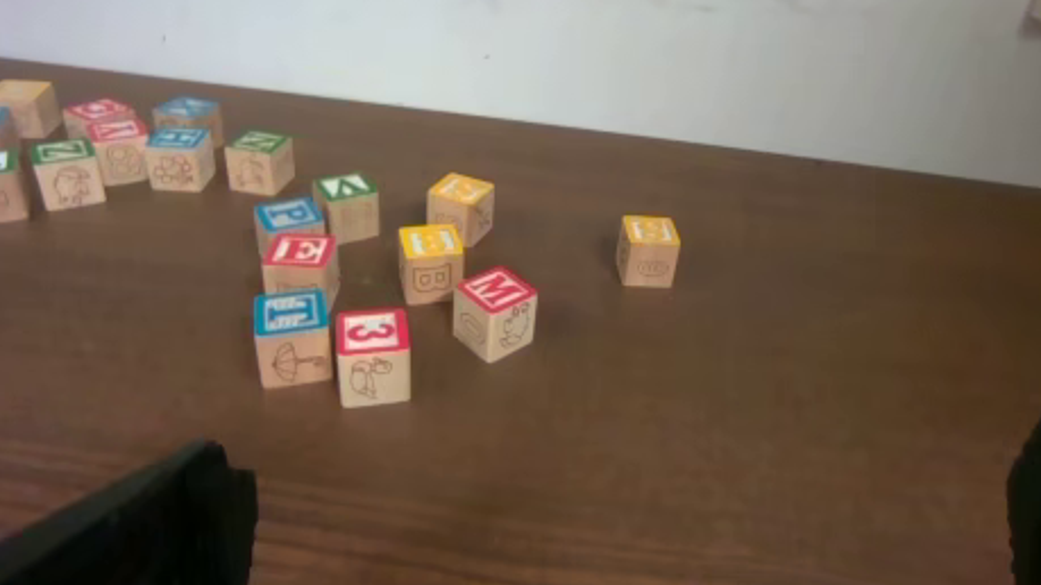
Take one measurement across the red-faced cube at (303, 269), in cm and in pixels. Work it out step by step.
Physical size ≈ 3.5 cm
Opposite edges: (264, 269), (339, 269)
Size in pixels = 339 − 264 = 75 px
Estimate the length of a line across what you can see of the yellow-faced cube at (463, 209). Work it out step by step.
Physical size ≈ 4.1 cm
Opposite edges: (429, 200), (493, 218)
Size in pixels = √((493 − 429)² + (218 − 200)²) = 66 px
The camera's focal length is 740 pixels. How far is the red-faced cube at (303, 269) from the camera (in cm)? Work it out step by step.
Distance from the camera = focal length × physical size / size in pixels = 740 × 3.5 / 75 = 34.5 cm
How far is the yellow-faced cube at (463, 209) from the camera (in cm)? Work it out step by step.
Distance from the camera = focal length × physical size / size in pixels = 740 × 4.1 / 66 = 46.0 cm
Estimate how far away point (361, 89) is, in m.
0.615
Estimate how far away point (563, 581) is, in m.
0.267
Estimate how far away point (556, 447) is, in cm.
32.1
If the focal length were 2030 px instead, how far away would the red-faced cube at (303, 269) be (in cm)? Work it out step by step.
Distance from the camera = focal length × physical size / size in pixels = 2030 × 3.5 / 75 = 94.7 cm
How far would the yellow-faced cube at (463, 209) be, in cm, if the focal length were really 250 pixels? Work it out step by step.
Distance from the camera = focal length × physical size / size in pixels = 250 × 4.1 / 66 = 15.5 cm
